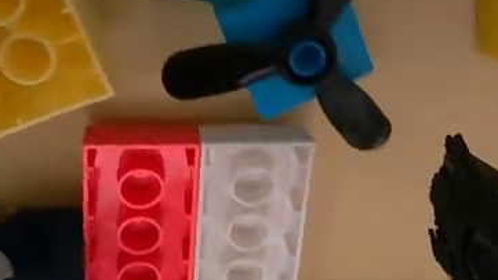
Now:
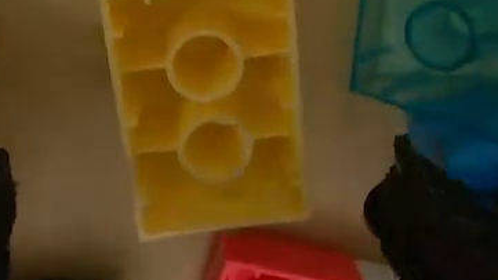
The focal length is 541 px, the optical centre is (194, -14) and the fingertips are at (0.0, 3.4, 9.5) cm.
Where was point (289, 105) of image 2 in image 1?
[67, 12]
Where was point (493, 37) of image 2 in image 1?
out of view
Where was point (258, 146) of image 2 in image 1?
[61, 50]
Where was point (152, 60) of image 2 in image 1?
out of view
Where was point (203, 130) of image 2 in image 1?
[14, 46]
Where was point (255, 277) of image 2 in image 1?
[121, 154]
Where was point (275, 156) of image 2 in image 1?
[82, 54]
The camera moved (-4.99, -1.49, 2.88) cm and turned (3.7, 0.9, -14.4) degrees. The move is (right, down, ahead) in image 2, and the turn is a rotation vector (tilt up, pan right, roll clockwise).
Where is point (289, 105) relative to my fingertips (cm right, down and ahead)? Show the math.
Match in image 1: (67, 12)
Lens distortion: small
Without the rotation = (67, 12) rotated by (-3.7, -0.9, 14.4) degrees = (51, 13)
Disparity in x = 51 - 289 = -238 px
Pixels from centre = 51 - 194 = -143 px
Depth = (focal length * move right - pixels from centre * move ahead) / disparity = (541 * (-4.99) - (-143) * 2.88) / (-238) = (-2699.59 - (-411.84)) / (-238) = -2287.75 / (-238) = 9.6 cm
Right of the camera = (x - centre x) * depth / focal length = (289 - 194) * 9.6 / 541 = 1.7 cm
Down from the camera = (y - centre y) * depth / focal length = (105 - (-14)) * 9.6 / 541 = 2.1 cm
Offset = (right, down, depth) - fingertips = (1.7, 2.1, 9.6) - (0.0, 3.4, 9.5) = (1.7, -1.3, 0.1) cm
Would closing now pinch that exact spot? maybe
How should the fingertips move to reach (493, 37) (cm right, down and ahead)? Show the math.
Match in image 1: out of view, so can't triangulate
Depth ≈ 9.9 cm
Right of the camera = (x - centre x) * depth / focal length = (493 - 194) * 9.9 / 541 = 5.5 cm
Down from the camera = (y - centre y) * depth / focal length = (37 - (-14)) * 9.9 / 541 = 0.9 cm
Offset = (right, down, depth) - fingertips = (5.5, 0.9, 9.9) - (0.0, 3.4, 9.5) = (5.5, -2.5, 0.4) cm
Would closing now pinch that exact spot? no
